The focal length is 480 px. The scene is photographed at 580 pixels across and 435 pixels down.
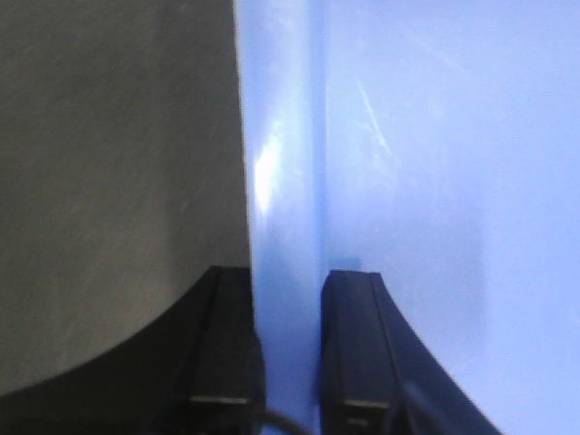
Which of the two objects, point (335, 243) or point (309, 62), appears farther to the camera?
point (335, 243)

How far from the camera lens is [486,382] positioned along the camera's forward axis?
0.162 meters

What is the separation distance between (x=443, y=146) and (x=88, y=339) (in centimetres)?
19.9

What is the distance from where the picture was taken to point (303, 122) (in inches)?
3.84

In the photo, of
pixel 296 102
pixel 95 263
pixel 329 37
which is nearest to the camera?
pixel 296 102

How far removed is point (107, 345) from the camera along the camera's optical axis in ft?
0.810

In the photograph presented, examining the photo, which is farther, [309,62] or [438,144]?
[438,144]

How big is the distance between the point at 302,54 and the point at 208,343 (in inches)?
2.36

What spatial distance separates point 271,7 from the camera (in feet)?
0.300

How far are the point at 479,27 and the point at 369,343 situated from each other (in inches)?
4.20

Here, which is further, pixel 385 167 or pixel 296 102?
pixel 385 167

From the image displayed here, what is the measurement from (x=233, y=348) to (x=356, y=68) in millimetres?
99

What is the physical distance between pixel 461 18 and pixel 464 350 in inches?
4.12

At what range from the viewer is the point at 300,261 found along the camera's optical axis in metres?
0.098

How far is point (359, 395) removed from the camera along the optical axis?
73 mm

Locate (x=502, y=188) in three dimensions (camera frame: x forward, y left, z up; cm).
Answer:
(15.0, -6.6, 0.9)

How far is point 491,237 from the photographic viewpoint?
0.153 meters

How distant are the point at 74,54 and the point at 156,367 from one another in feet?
0.698

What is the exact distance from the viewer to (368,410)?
0.072 metres

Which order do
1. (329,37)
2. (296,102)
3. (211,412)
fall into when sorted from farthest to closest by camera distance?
(329,37)
(296,102)
(211,412)

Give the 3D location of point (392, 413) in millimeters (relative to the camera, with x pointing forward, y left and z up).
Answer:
(71, -15, -28)

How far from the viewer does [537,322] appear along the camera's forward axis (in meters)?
0.157

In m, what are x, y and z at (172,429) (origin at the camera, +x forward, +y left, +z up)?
(0.068, 0.016, -0.029)
